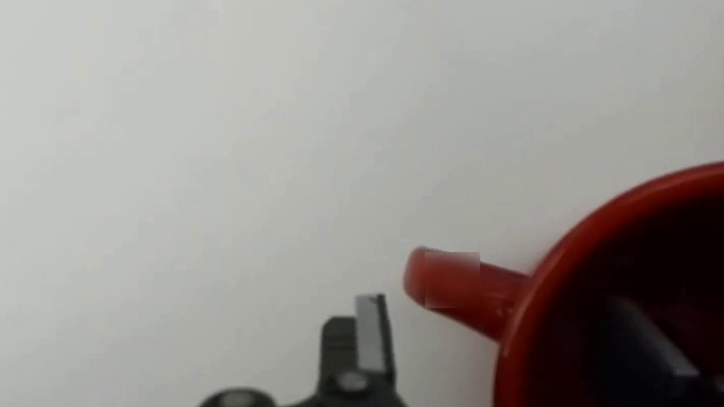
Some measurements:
what is distance of the point at (604,343) to the camera
Measure in centimeters.
Somewhere near 16 cm.
I need to know: is the point at (513,112) nearer the camera than the cup at pixel (718,187) is?
No.
Distance from the point at (227,151) to the cup at pixel (718,187), in centimeters?
~15 cm
